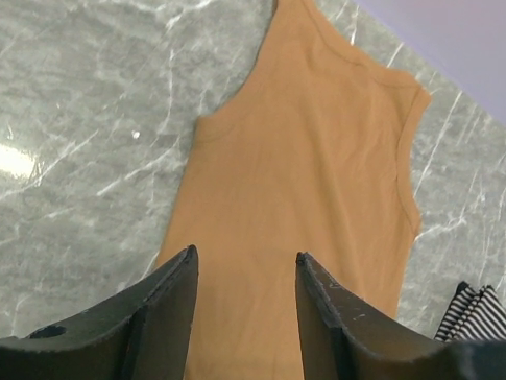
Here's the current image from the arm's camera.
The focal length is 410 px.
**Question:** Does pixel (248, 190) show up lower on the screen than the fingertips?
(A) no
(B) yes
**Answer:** A

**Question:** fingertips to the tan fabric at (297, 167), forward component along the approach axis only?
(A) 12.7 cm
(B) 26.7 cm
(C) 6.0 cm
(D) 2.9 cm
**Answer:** B

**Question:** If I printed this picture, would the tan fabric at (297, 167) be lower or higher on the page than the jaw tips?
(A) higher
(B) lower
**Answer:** A

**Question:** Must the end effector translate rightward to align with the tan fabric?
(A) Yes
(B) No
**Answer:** A

